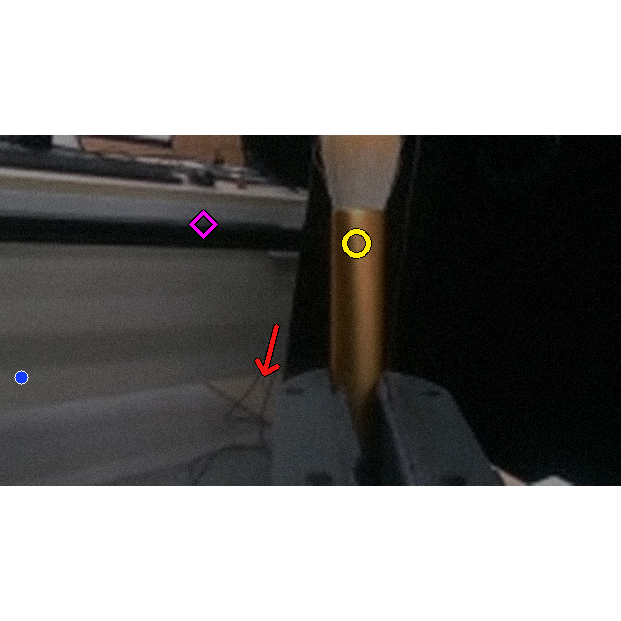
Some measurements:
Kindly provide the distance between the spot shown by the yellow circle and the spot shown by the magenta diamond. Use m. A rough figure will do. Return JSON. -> {"result_m": 1.2}
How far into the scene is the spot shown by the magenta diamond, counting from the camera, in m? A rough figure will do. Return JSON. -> {"result_m": 1.2}
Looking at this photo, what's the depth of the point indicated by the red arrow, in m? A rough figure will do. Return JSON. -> {"result_m": 2.1}
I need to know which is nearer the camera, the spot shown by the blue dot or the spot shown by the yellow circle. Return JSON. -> {"result": "spot shown by the yellow circle"}
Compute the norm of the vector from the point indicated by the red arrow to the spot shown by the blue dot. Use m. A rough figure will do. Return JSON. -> {"result_m": 0.8}
